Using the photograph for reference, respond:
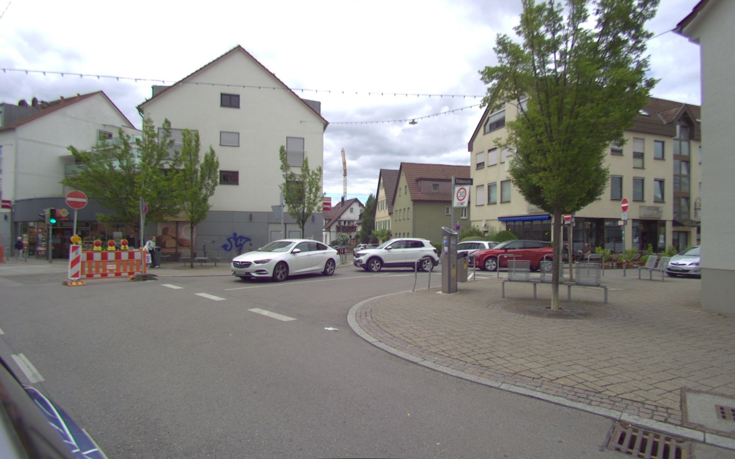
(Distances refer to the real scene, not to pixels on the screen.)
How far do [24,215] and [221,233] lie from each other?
631 inches

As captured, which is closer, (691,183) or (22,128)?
(691,183)

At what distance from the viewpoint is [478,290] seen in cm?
1081

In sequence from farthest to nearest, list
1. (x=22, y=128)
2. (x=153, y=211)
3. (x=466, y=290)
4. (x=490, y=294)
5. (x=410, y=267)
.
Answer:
(x=22, y=128)
(x=153, y=211)
(x=410, y=267)
(x=466, y=290)
(x=490, y=294)

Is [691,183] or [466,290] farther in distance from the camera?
[691,183]

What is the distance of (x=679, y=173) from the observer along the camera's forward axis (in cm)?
3088

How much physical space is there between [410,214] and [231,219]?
852 inches

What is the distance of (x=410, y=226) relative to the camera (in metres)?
43.1

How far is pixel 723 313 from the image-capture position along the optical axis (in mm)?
6977

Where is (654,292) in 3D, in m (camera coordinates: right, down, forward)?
(8.03, 1.70, 10.47)

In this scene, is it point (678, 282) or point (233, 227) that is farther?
point (233, 227)

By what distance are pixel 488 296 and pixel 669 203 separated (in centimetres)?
2808

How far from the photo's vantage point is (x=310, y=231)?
1151 inches

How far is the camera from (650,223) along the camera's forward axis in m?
29.1

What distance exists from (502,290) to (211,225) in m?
22.4

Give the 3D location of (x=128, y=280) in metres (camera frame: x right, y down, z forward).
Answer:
(-8.52, 1.85, 13.97)

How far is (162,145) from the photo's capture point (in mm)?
23497

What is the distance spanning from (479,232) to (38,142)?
38.6 meters

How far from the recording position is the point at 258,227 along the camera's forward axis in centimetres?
2828

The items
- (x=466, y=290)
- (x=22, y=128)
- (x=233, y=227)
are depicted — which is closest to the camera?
(x=466, y=290)

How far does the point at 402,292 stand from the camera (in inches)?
433

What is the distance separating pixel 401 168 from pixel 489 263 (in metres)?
28.6

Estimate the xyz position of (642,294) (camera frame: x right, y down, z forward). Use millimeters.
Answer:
(7301, 1683, 9928)
